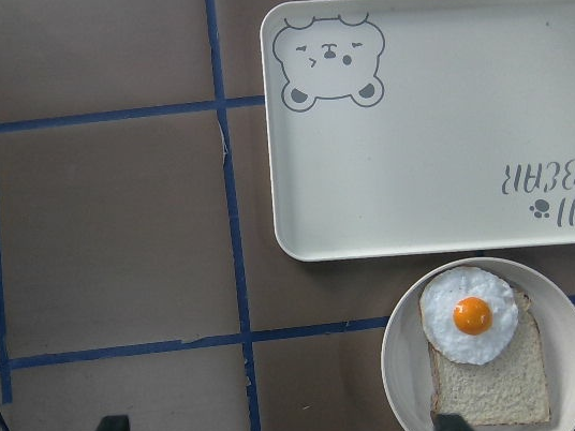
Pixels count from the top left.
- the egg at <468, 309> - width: 3.6 in
